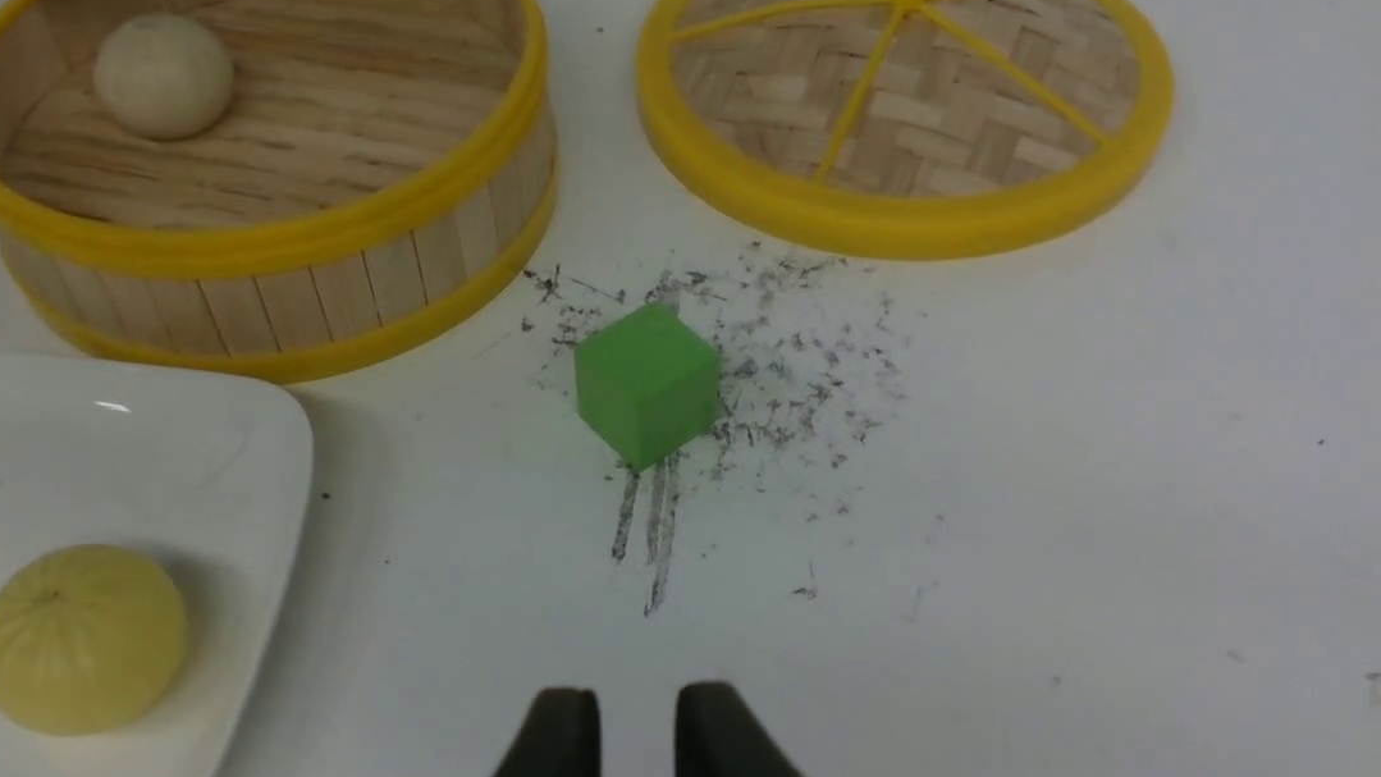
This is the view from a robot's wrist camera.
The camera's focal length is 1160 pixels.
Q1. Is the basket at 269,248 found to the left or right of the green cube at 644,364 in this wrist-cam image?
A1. left

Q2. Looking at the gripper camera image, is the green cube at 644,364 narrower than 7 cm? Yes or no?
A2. yes

